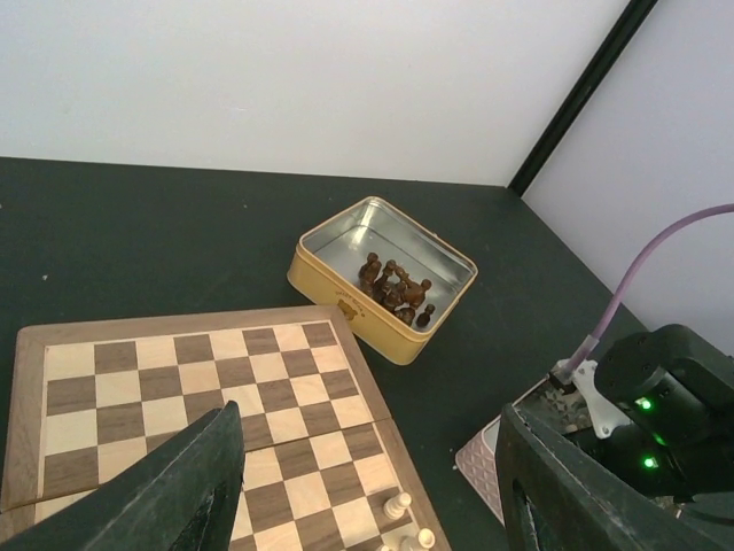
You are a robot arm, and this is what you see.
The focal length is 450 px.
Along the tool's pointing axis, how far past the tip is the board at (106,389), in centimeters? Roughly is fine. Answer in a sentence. Depth-wise, along the approach, the board at (106,389) lies in front of the fingers by 20 cm.
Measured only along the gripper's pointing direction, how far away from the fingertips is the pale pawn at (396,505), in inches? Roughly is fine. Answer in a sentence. Projected onto the approach axis, the distance from the fingertips to the pale pawn at (396,505) comes to 6 in.
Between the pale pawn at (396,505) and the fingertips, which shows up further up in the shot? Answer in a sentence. The fingertips are further up in the shot.
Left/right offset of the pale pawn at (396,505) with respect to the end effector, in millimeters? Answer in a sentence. To be in line with the pale pawn at (396,505), the fingertips should slide 18 mm to the right.
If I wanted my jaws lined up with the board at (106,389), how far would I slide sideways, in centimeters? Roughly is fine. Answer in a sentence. The lateral move that lines the hand up with the board at (106,389) is 21 cm to the left.
